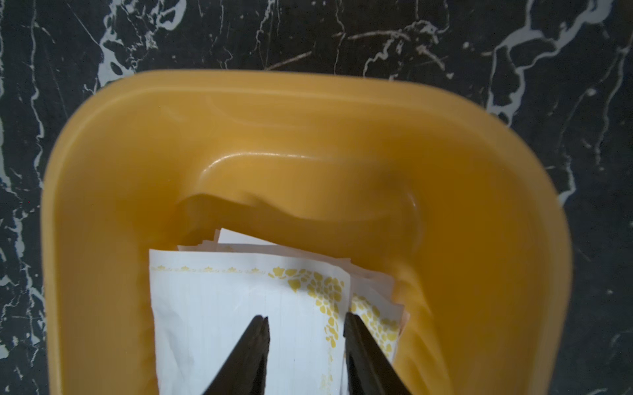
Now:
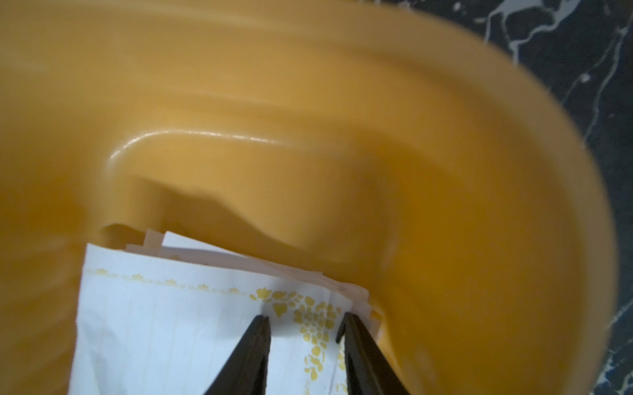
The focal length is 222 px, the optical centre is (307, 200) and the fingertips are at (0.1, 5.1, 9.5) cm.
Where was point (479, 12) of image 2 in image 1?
[485, 47]
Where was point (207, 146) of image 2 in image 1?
[269, 163]
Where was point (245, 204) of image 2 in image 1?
[294, 205]
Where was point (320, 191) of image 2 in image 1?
[354, 195]
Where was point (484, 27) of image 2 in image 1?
[491, 58]
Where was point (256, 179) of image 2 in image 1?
[303, 185]
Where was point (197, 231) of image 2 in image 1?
[257, 227]
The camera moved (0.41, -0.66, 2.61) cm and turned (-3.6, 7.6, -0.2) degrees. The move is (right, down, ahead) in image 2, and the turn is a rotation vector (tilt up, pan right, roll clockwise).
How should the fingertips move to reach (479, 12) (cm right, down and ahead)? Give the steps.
Match in image 1: (485, 47)
Lens distortion: small
With the camera's turn undone = (485, 47) rotated by (3.6, -7.6, 0.2) degrees = (448, 42)
Shift in x = 448 - 479 = -31 px
Pixels from centre = 448 - 307 = 141 px
Depth = (focal length · move right - pixels from centre · move ahead) / shift = (222 · 0.41 - 141 · 2.61) / (-31) = (91.02 - 368.01) / (-31) = -276.99 / (-31) = 8.9 cm
Right of the camera ≈ 7.0 cm
Down from the camera ≈ -7.1 cm
From the fingertips = (right, down, depth) - fingertips = (7.0, -7.1, 8.9) - (0.1, 5.1, 9.5) = (6.9, -12.2, -0.6) cm
Would the fingertips close on that exact spot? no
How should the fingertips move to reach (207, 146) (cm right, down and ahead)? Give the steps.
Match in image 1: (269, 163)
Lens distortion: small
With the camera's turn undone = (269, 163) rotated by (3.6, -7.6, 0.2) degrees = (237, 147)
Shift in x = 237 - 207 = 30 px
Pixels from centre = 237 - 307 = -70 px
Depth = (focal length · move right - pixels from centre · move ahead) / shift = (222 · 0.41 - (-70) · 2.61) / 30 = (91.02 - (-182.7)) / 30 = 273.72 / 30 = 9.1 cm
Right of the camera = (x - centre x) · depth / focal length = (207 - 307) · 9.1 / 222 = -4.1 cm
Down from the camera = (y - centre y) · depth / focal length = (146 - 200) · 9.1 / 222 = -2.2 cm
From the fingertips = (right, down, depth) - fingertips = (-4.1, -2.2, 9.1) - (0.1, 5.1, 9.5) = (-4.2, -7.3, -0.4) cm
Would the fingertips close on that exact spot? no
